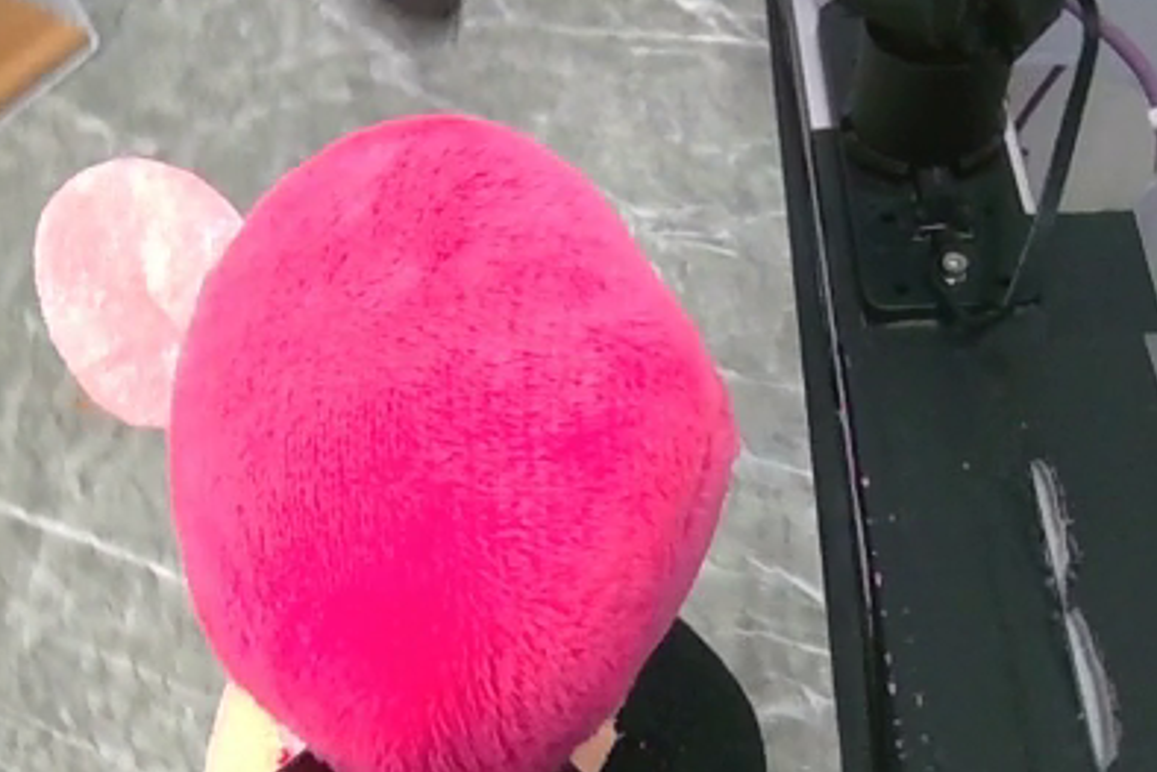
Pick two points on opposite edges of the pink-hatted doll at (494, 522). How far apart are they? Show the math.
Real size ≈ 5.0 cm
Opposite edges: (184, 567), (722, 490)
Size in the image = sqrt((722 - 184)^2 + (567 - 490)^2) = 543 px
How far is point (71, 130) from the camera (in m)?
0.62
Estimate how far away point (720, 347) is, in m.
0.48
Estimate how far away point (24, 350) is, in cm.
53.7
